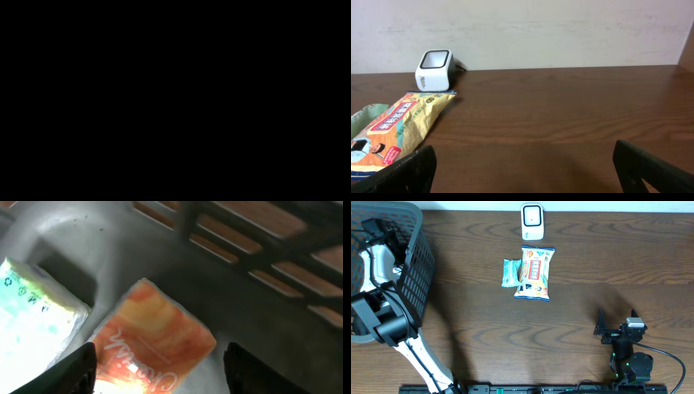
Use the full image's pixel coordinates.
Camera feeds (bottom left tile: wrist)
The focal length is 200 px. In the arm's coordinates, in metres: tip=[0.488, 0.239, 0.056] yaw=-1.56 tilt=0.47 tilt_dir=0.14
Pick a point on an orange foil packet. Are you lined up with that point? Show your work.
Orange foil packet: pixel (157, 335)
Where the gripper would land: (157, 353)
Offset right in the image ≈ 0.000 m
Offset up in the image ≈ 0.008 m
Image right, in the arm's axes = (cos(yaw), sin(yaw)) = (cos(-1.56), sin(-1.56)) = (0.011, -1.000)
Image up, in the arm's axes = (-sin(yaw), cos(yaw)) = (1.000, 0.011)
Move = offset right × image right + offset up × image up = 0.000 × (0.011, -1.000) + 0.008 × (1.000, 0.011) = (0.008, 0.000) m
Goal = tip + move = (0.488, 0.239) + (0.008, 0.000) = (0.496, 0.239) m
Length of the move = √(0.008² + 0.000²) = 0.008 m
Lined up (within 0.02 m)? 0.008 < 0.02, so yes
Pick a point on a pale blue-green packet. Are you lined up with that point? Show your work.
Pale blue-green packet: pixel (19, 317)
Where the gripper would land: (157, 353)
Offset right in the image ≈ -0.072 m
Offset up in the image ≈ 0.016 m
Image right, in the arm's axes = (cos(yaw), sin(yaw)) = (cos(-1.56), sin(-1.56)) = (0.011, -1.000)
Image up, in the arm's axes = (-sin(yaw), cos(yaw)) = (1.000, 0.011)
Move = offset right × image right + offset up × image up = -0.072 × (0.011, -1.000) + 0.016 × (1.000, 0.011) = (0.015, 0.072) m
Goal = tip + move = (0.488, 0.239) + (0.015, 0.072) = (0.503, 0.311) m
Length of the move = √(0.015² + 0.072²) = 0.074 m
Lined up (within 0.02 m)? 0.074 ≥ 0.02, so no
